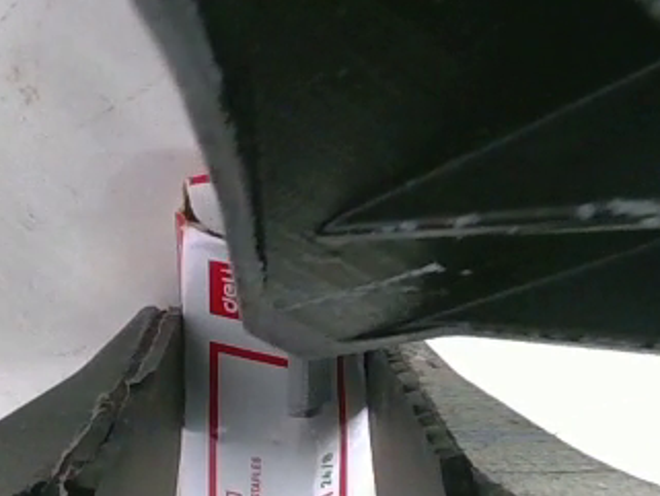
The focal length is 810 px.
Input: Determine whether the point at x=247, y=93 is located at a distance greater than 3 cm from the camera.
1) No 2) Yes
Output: 2
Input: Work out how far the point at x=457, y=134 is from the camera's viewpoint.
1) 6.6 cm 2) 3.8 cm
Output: 1
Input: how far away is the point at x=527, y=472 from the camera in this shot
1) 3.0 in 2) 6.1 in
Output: 1
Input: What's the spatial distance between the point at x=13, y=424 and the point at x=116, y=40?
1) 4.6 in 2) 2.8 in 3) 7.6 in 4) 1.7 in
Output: 2
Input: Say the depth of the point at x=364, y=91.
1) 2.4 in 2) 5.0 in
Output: 1
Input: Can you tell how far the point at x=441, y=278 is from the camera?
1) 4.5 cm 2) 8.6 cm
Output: 2
